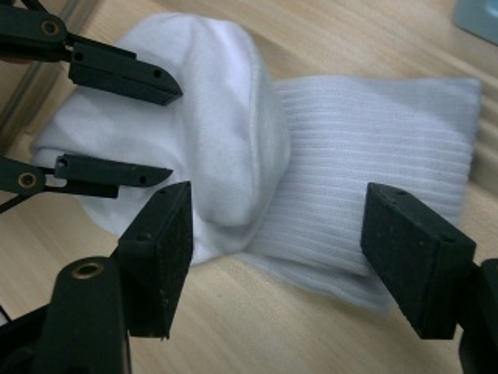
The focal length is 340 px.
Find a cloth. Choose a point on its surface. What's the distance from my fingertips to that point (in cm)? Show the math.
Where the fingertips would meet: pixel (275, 206), depth: about 11.2 cm
Cloth: pixel (364, 130), depth: about 12.9 cm
Forward = object depth - fingertip depth = 12.9 - 11.2 = 1.7 cm
Right of the fingertips: about 3.6 cm
Down from the fingertips: about -2.8 cm
Straight-line distance = sqrt(forward^2 + right^2 + down^2) = sqrt(1.7^2 + 3.6^2 + (-2.8)^2) = 4.9 cm
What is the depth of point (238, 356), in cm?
14.2
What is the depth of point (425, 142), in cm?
12.1
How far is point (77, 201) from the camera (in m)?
0.177
